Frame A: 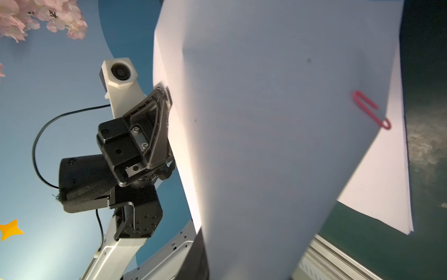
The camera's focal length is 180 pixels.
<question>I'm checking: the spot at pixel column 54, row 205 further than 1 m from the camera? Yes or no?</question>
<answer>no</answer>
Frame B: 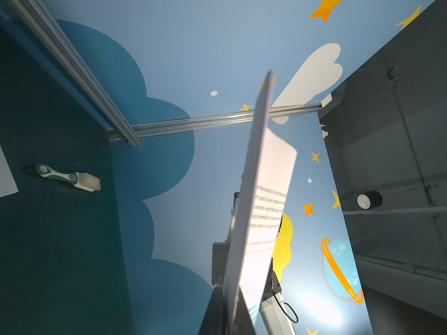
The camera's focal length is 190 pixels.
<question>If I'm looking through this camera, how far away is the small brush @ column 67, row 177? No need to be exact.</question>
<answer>0.40 m</answer>
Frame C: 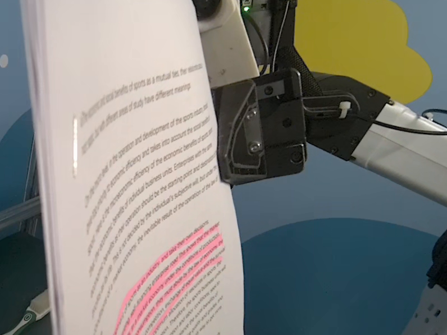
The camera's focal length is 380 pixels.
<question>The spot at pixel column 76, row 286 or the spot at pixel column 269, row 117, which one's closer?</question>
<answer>the spot at pixel column 76, row 286</answer>
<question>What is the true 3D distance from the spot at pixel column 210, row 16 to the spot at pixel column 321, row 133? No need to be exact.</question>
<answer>0.16 m</answer>
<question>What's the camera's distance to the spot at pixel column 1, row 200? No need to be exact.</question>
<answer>0.77 m</answer>
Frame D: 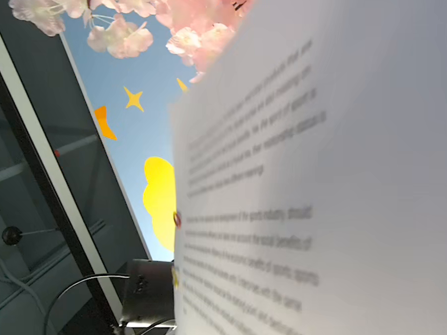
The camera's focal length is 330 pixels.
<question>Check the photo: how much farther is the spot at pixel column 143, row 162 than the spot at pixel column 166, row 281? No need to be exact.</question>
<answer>0.59 m</answer>
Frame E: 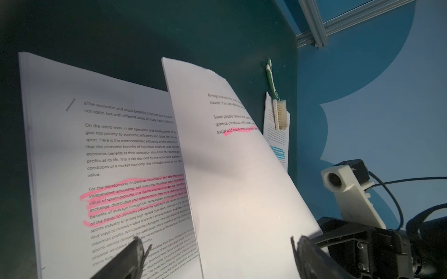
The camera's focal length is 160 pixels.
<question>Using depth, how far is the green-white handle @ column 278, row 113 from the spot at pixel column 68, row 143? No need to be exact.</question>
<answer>0.45 m</answer>
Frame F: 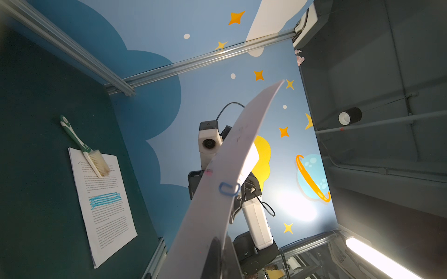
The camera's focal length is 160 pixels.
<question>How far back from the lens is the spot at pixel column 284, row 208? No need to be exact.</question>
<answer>0.84 m</answer>
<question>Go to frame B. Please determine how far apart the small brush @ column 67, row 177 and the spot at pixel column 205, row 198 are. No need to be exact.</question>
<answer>0.44 m</answer>
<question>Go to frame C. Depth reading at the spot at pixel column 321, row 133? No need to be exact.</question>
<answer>0.38 m</answer>
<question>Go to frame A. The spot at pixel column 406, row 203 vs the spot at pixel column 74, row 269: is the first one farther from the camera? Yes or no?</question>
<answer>no</answer>
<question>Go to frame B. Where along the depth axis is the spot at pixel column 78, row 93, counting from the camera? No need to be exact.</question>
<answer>0.51 m</answer>
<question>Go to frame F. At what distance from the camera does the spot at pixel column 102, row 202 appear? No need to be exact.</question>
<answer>0.47 m</answer>
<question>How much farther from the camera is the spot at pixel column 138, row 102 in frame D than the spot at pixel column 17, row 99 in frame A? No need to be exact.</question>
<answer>0.34 m</answer>
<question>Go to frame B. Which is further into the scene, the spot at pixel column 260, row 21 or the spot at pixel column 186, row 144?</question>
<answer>the spot at pixel column 186, row 144</answer>
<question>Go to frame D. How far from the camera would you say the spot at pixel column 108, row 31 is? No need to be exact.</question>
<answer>0.41 m</answer>
